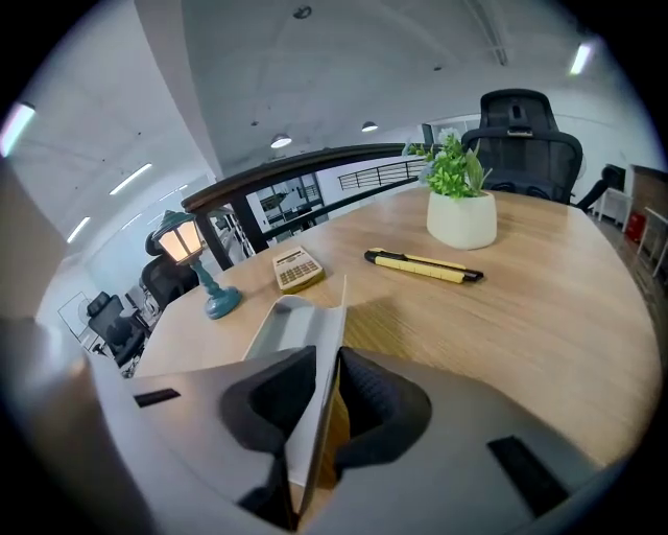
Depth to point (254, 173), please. 463 millimetres
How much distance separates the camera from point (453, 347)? 102 millimetres
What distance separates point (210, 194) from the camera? 412 millimetres
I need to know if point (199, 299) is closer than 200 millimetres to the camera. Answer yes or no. no
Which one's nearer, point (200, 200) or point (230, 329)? point (230, 329)
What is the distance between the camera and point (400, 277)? 196 millimetres
